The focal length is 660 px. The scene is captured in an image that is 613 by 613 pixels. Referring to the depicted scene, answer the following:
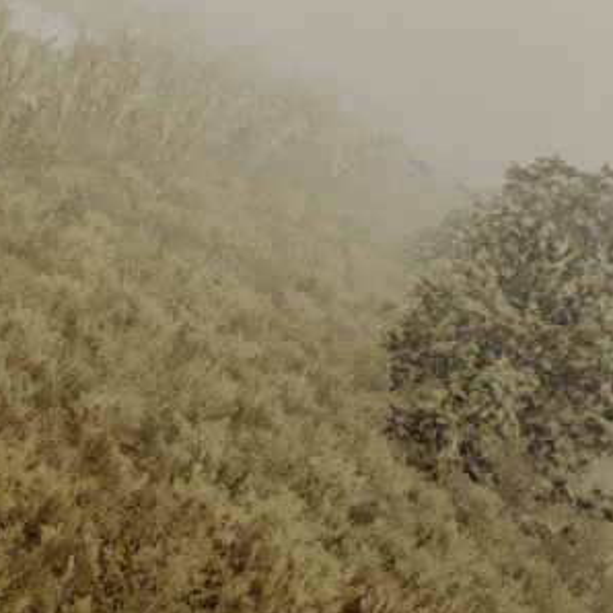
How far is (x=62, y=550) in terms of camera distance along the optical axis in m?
4.08

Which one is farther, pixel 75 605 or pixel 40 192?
pixel 40 192

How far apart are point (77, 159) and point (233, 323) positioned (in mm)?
3258

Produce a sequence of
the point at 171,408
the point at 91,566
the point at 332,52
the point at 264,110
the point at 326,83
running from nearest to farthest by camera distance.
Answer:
the point at 91,566 < the point at 171,408 < the point at 264,110 < the point at 326,83 < the point at 332,52

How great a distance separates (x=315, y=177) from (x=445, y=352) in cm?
840

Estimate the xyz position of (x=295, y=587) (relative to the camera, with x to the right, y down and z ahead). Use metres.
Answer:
(-0.13, 1.78, 4.76)

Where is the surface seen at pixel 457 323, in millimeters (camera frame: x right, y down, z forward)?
(1613, 116, 8011)

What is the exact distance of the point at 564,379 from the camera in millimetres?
7656

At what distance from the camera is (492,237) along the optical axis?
25.0 feet

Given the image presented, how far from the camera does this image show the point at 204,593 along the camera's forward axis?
3.93 m

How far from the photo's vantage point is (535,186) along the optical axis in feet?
29.4

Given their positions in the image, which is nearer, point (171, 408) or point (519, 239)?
point (171, 408)

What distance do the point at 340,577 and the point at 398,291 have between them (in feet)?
23.9

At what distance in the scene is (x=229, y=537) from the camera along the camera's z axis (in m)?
4.64

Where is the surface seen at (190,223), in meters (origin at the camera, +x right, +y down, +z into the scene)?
(-1.55, -1.12, 8.58)

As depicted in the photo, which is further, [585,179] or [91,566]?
[585,179]

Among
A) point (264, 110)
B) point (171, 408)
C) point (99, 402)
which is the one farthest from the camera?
point (264, 110)

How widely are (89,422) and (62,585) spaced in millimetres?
1050
